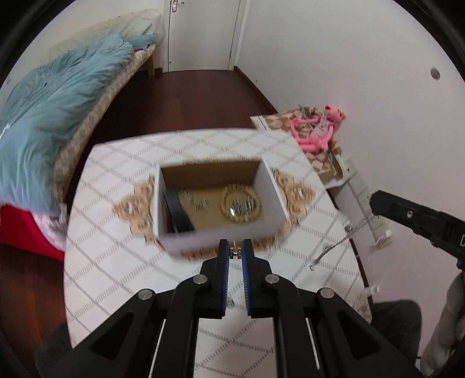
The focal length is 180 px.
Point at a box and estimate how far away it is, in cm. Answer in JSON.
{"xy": [205, 179], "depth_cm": 30.7}
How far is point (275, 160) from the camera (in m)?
0.401
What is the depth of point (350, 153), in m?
0.689
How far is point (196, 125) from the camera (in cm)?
114.0
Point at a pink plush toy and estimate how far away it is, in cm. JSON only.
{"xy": [317, 141], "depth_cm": 75.1}
